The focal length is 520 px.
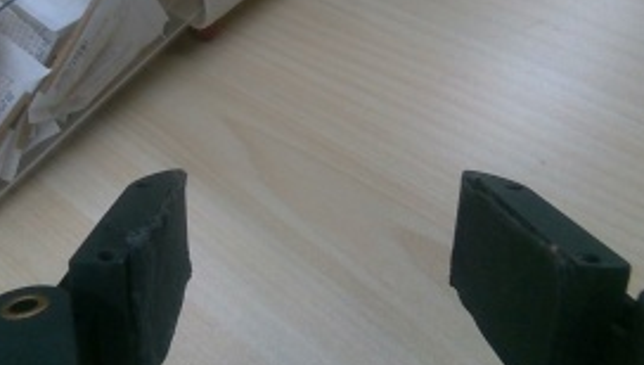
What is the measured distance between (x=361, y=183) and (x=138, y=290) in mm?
137

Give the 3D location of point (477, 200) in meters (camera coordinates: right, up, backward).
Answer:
(0.027, -0.003, -0.093)

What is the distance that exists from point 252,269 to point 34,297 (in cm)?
11.1

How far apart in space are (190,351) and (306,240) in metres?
0.054

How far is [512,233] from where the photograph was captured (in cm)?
8.3

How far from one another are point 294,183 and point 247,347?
0.214 ft

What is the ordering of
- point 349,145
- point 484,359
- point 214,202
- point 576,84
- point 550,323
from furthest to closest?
1. point 576,84
2. point 349,145
3. point 214,202
4. point 484,359
5. point 550,323

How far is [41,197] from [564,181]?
0.656 feet

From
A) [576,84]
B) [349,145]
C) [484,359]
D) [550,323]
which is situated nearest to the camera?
[550,323]

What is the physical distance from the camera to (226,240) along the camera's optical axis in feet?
0.587

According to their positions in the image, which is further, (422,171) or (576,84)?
(576,84)

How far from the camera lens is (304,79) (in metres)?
0.235

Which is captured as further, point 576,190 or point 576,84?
point 576,84

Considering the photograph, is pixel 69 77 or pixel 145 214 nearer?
pixel 145 214

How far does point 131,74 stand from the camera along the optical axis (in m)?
0.201

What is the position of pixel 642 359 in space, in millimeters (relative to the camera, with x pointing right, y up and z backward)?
(39, -22, -67)

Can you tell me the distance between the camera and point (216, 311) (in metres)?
0.162

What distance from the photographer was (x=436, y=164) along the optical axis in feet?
0.687

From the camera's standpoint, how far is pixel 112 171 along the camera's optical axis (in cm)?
19.3

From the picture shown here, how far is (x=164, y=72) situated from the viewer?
231 millimetres

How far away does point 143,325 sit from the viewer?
0.231ft

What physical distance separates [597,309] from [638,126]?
0.192 m

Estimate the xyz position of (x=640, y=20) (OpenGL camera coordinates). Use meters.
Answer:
(0.167, 0.086, -0.285)
